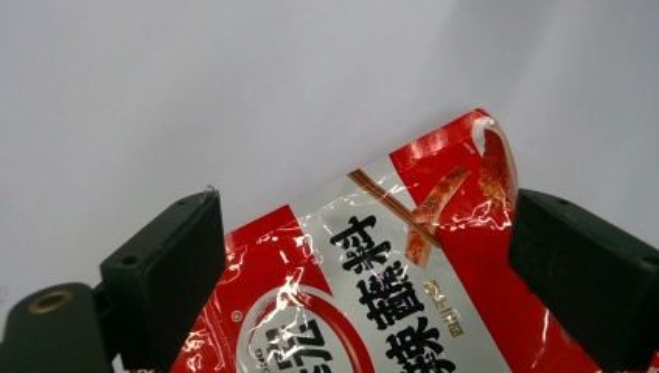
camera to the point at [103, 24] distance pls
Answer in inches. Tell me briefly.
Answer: The distance between the lens and the point at [103, 24] is 9.1 inches.
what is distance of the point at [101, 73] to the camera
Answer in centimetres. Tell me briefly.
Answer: The distance from the camera to the point at [101, 73] is 22.1 centimetres.
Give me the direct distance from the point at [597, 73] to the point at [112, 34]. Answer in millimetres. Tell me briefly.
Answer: The distance from the point at [597, 73] to the point at [112, 34] is 301 millimetres.
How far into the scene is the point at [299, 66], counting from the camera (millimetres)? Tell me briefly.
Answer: Seen from the camera, the point at [299, 66] lies at a depth of 206 millimetres.
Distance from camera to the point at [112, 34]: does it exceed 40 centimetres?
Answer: No.
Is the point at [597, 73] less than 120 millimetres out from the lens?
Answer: No.
